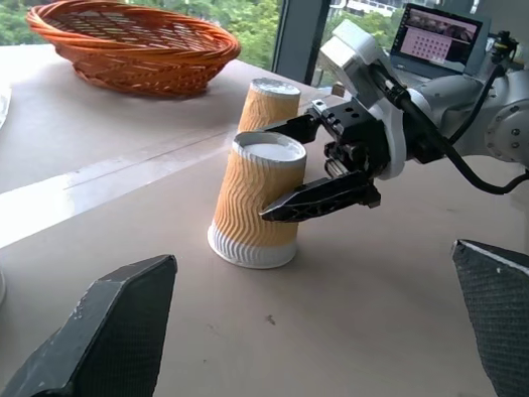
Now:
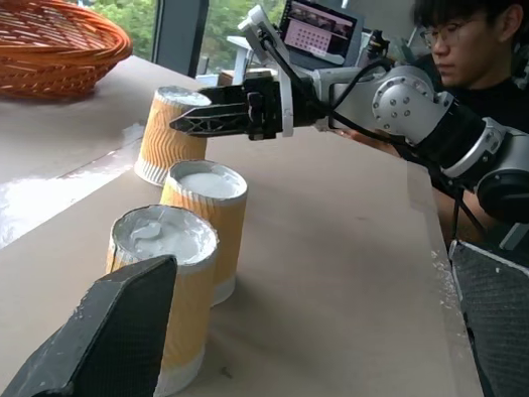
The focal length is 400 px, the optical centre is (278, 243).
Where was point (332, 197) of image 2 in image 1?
[417, 189]
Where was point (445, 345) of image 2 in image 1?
hidden
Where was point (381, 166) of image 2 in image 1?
[484, 166]
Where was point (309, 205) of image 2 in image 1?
[391, 193]
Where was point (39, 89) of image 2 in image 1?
[160, 87]
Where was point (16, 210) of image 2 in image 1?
[125, 175]
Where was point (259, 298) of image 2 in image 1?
[317, 264]
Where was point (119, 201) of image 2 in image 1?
[208, 175]
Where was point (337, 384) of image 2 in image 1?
[378, 347]
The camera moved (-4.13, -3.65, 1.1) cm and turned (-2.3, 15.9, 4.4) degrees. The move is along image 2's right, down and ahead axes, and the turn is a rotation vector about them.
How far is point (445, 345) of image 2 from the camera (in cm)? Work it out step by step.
Same point in image 1: hidden, so can't triangulate
Estimated depth ≈ 32.0 cm
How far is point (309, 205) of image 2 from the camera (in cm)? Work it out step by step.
Same point in image 1: (391, 193)
Lens distortion: small
With the camera's turn undone = (391, 193) rotated by (2.3, -15.9, -4.4) degrees = (273, 175)
Shift in x = 273 − 309 = -36 px
Pixels from centre = 273 − 278 = -5 px
Depth = (focal length × move right − pixels from centre × move ahead) ÷ shift = (400 × (-4.13) − (-5) × 1.1) ÷ (-36) = (-1652 − (-5.5)) ÷ (-36) = -1646.5 ÷ (-36) = 45.7 cm
